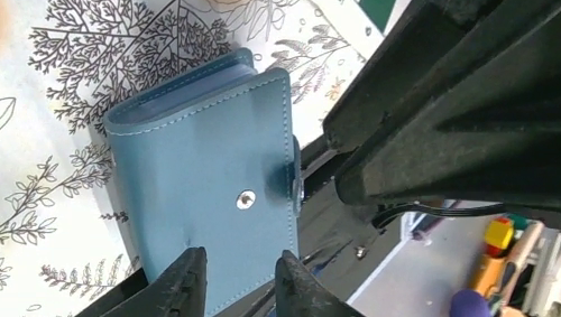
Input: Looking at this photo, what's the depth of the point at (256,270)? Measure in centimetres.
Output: ~22.8 centimeters
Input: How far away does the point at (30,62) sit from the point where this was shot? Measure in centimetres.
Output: ~14.4 centimeters
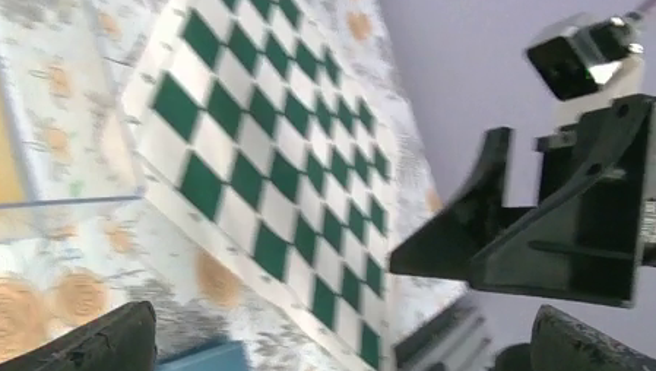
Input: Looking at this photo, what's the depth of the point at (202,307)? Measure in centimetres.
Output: ~36.7 centimeters
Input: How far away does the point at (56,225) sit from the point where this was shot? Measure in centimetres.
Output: ~30.0 centimeters
